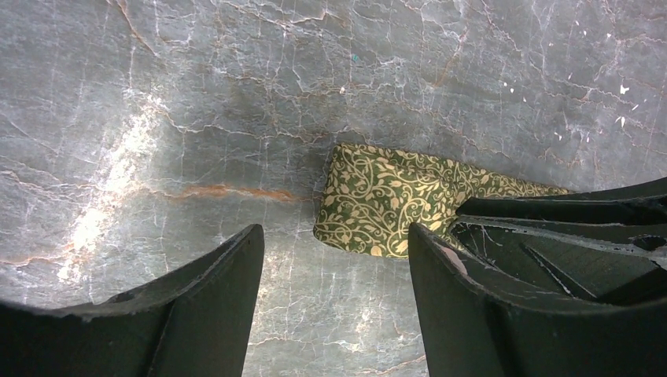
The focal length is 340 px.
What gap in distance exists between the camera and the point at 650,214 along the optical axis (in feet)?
0.484

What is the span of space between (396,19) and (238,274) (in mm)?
157

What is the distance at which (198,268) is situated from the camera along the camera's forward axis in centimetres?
9.7

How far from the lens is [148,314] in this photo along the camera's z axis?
60mm

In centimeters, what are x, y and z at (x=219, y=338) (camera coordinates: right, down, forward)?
(-3.3, 4.2, 9.4)

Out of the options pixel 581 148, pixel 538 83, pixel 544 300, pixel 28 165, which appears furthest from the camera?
pixel 581 148

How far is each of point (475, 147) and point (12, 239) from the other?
0.245m

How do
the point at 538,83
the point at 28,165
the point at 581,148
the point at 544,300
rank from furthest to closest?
the point at 581,148 → the point at 538,83 → the point at 28,165 → the point at 544,300

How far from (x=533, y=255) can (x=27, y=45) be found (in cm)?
23.1

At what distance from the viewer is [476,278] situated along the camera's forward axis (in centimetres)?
8.8

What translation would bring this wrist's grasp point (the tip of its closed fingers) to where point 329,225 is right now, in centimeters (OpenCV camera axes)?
(-0.2, -0.1, 1.9)

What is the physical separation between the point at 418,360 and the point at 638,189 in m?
0.166

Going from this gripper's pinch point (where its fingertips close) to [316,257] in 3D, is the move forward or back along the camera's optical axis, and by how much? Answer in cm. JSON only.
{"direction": "forward", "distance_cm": 4.4}

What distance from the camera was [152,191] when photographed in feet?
0.515

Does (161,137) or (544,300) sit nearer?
(544,300)

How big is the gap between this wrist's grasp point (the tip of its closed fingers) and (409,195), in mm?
42

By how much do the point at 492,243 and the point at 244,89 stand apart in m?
0.144

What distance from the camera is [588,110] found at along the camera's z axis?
0.256 metres

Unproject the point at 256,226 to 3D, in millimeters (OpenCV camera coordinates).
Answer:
(-35, 16, 143)

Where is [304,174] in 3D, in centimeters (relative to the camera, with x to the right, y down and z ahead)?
(-1.9, -0.8, 18.2)

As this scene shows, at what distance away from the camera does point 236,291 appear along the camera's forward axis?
4.27 inches

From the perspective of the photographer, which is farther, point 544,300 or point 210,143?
point 210,143

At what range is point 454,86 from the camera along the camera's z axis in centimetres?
20.7

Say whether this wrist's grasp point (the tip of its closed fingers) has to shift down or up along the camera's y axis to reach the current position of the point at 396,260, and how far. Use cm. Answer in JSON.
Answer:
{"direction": "down", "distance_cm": 2.6}

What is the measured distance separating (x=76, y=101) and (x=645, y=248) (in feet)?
0.758

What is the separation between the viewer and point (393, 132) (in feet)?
0.648
